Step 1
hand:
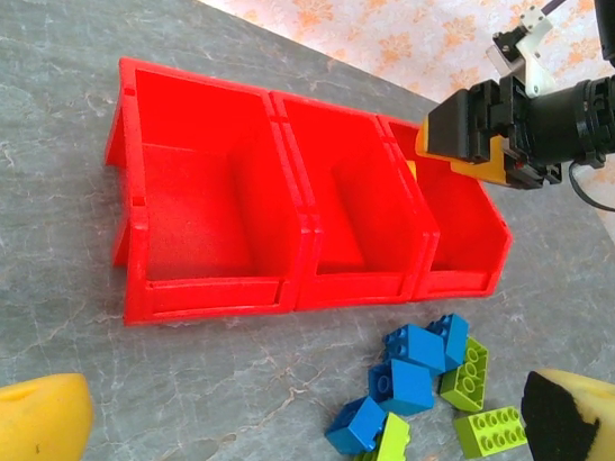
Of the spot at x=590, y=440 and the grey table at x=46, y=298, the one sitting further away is the grey table at x=46, y=298.
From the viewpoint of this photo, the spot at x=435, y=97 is 74.1 cm away.
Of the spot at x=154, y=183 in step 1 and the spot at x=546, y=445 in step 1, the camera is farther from the spot at x=154, y=183 in step 1.
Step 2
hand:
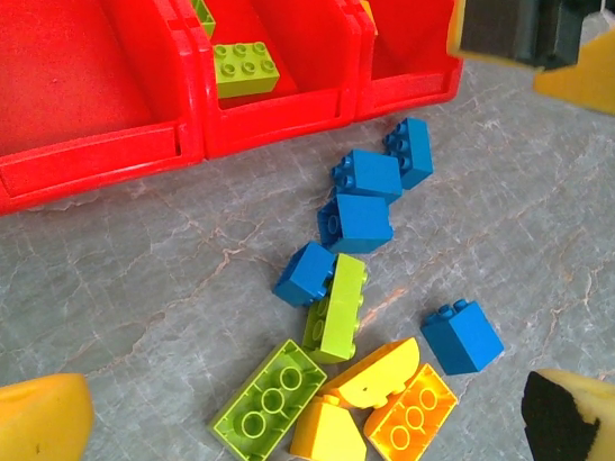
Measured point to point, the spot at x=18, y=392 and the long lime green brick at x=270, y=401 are 18.1 cm apart.
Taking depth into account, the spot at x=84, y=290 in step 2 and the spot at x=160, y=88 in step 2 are 12.7 cm apart.
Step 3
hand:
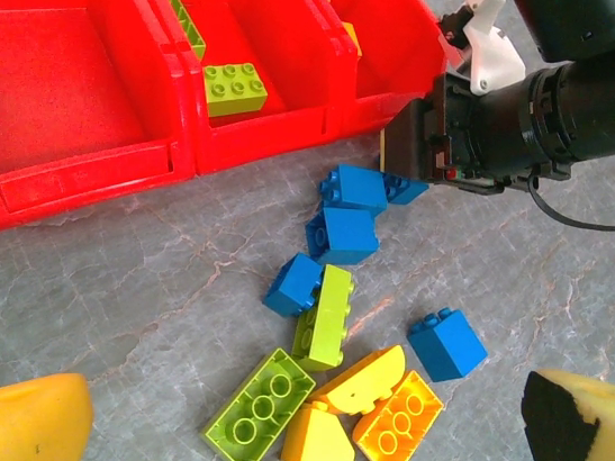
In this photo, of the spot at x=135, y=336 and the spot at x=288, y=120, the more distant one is the spot at x=288, y=120.
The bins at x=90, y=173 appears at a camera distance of 23.8 cm.
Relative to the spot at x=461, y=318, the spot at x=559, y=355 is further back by 7.1 cm.
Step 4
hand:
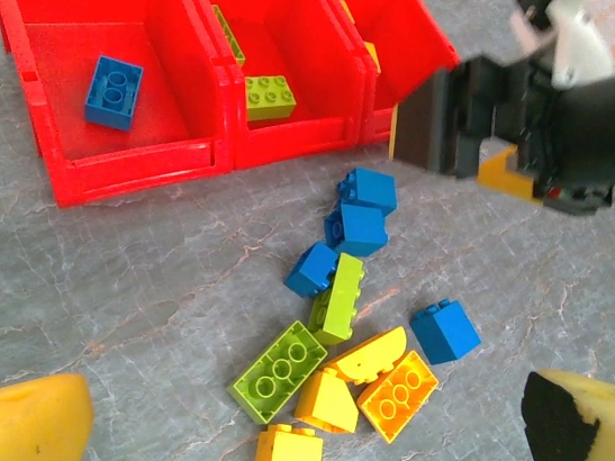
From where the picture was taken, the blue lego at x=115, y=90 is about 32.0 cm away.
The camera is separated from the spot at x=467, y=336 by 35.2 cm.
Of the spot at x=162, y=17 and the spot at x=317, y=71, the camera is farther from the spot at x=317, y=71.
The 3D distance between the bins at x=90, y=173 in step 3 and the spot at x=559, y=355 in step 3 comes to 39.9 cm.
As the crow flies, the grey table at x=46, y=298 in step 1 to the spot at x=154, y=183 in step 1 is 12.3 cm.
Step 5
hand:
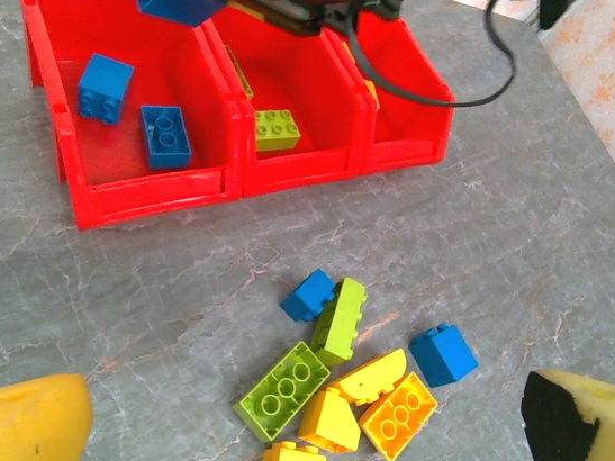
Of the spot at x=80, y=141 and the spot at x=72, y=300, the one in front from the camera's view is the spot at x=72, y=300.
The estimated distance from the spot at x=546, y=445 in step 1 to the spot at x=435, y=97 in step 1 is 72.7 cm.
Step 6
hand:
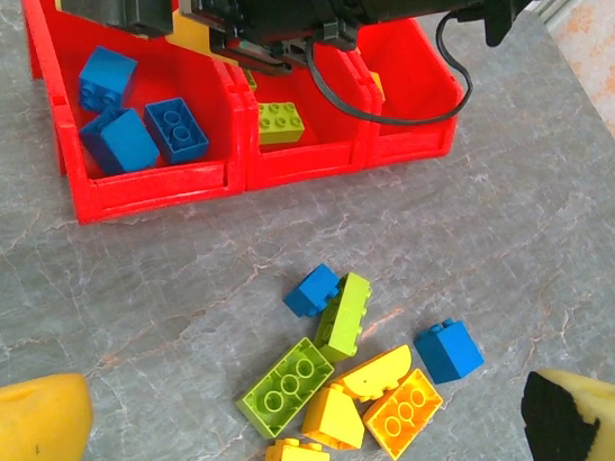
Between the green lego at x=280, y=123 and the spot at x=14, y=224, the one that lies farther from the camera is the green lego at x=280, y=123.
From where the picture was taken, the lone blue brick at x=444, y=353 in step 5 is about 35.8 cm away.
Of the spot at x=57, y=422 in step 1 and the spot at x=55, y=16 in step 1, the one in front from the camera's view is the spot at x=57, y=422 in step 1.
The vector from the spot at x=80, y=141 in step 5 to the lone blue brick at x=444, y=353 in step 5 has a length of 33.4 cm.
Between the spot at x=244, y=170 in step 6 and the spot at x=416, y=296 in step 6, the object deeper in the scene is the spot at x=416, y=296 in step 6.
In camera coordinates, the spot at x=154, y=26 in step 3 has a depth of 25.0 cm.
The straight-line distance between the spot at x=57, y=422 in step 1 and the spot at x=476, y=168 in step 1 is 41.9 cm.
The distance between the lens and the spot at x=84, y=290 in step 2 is 24.1 cm.
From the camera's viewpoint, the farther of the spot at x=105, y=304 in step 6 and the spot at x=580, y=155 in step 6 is the spot at x=580, y=155 in step 6.
